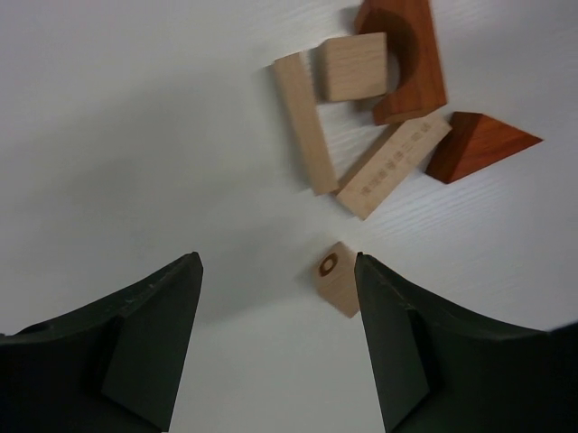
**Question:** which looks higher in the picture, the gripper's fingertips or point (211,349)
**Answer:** The gripper's fingertips.

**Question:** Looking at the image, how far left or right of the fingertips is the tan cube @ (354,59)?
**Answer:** Right by 1.5 inches.

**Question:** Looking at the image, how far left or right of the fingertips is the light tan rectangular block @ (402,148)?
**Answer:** Right by 2.8 inches.

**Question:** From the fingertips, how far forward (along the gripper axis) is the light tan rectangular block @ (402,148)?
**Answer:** Around 3.2 inches.

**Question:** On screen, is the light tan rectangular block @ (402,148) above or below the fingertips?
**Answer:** Above.

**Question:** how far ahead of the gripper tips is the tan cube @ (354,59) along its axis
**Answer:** Around 3.5 inches.

